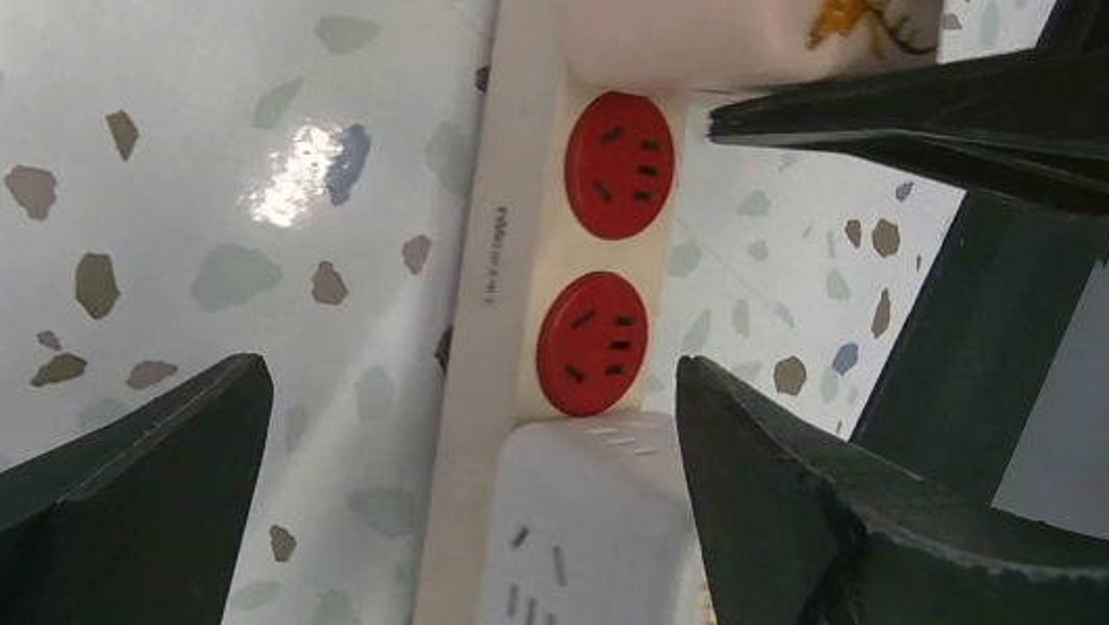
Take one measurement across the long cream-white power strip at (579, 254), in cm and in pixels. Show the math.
Real size: about 5.3 cm
Opposite edges: (467, 238), (663, 266)
Size in the image = sqrt((663 - 467)^2 + (266 - 238)^2) = 198 px
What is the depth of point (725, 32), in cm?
14.2
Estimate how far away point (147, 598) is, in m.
0.098
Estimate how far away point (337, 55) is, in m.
0.192
